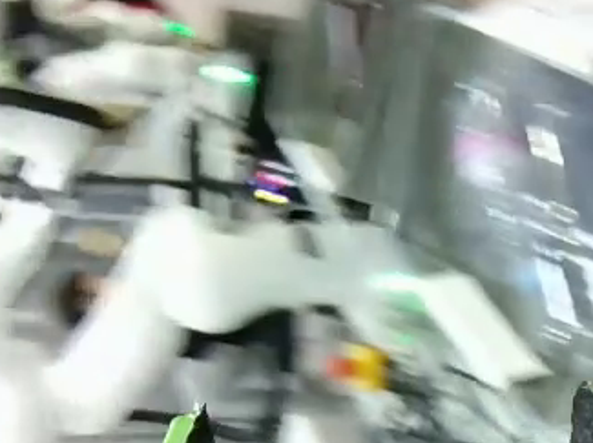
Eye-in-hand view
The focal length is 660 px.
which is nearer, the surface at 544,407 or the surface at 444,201 the surface at 544,407
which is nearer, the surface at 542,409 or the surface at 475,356 the surface at 542,409
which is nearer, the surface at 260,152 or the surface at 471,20 the surface at 471,20
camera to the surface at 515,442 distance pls 71.5 cm
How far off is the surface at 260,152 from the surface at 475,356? 143.3 cm
